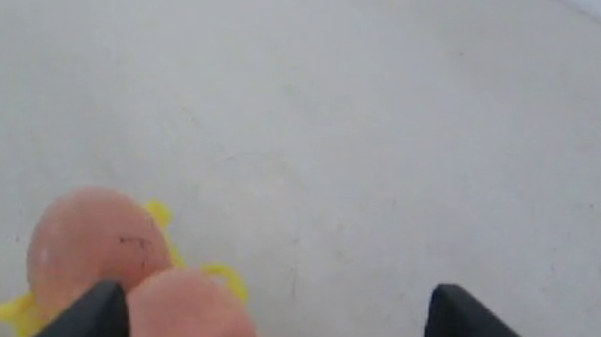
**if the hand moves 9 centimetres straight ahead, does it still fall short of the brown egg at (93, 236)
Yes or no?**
no

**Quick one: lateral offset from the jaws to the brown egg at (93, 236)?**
left 5.4 centimetres

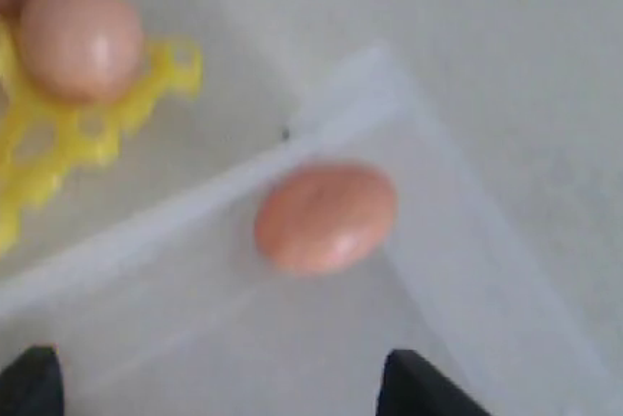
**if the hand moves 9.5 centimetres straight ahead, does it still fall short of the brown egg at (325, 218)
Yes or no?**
yes

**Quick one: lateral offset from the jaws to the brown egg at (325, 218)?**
right 3.7 centimetres

